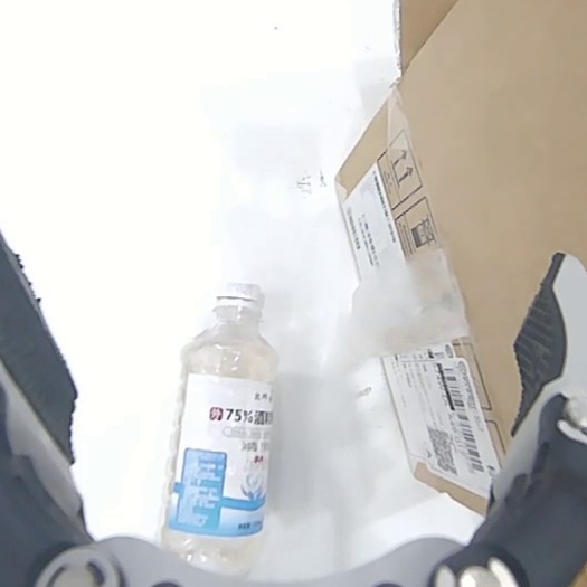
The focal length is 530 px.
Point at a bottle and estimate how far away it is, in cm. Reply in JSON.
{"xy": [215, 496], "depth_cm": 30.5}
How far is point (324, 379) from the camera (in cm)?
39.6
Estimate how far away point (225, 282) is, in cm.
39.9
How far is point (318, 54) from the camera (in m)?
0.458
